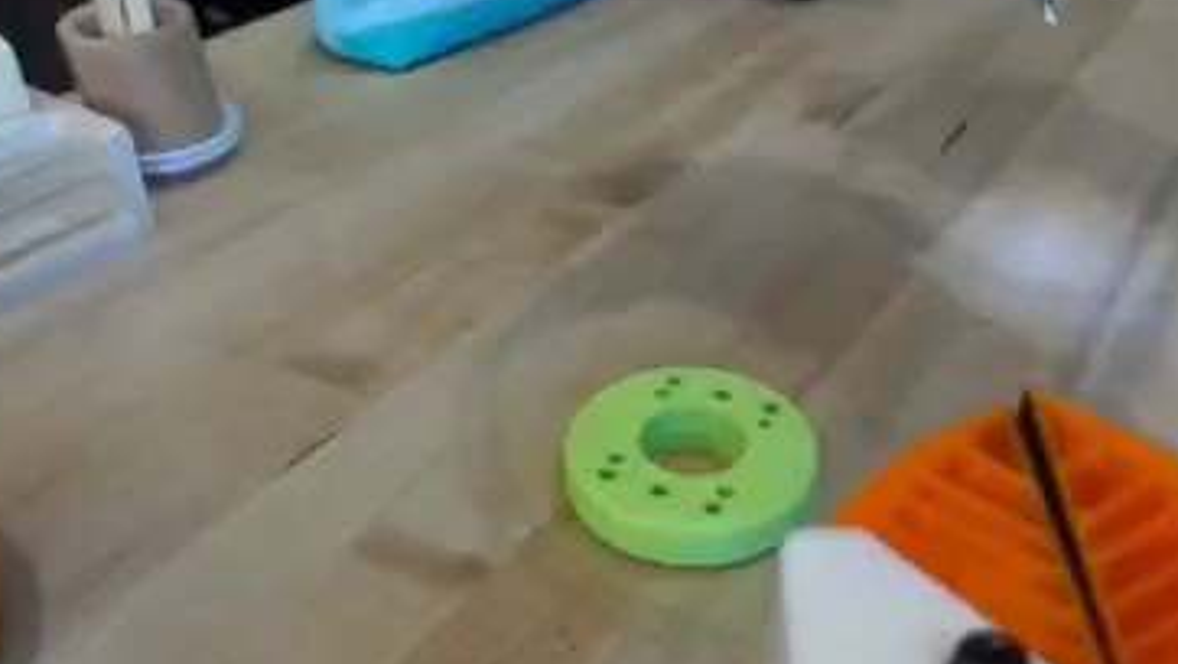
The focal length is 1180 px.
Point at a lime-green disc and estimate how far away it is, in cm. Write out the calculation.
Location: (691, 444)
Edge pixels: (564, 467), (815, 467)
Size in the image = 815 - 564 = 251 px
Real size ≈ 8.5 cm
Distance from the camera = focal length · real size / size in the image = 1180 · 8.5 / 251 = 40.0 cm
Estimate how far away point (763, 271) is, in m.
0.540
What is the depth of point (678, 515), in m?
0.383
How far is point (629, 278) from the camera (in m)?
0.528
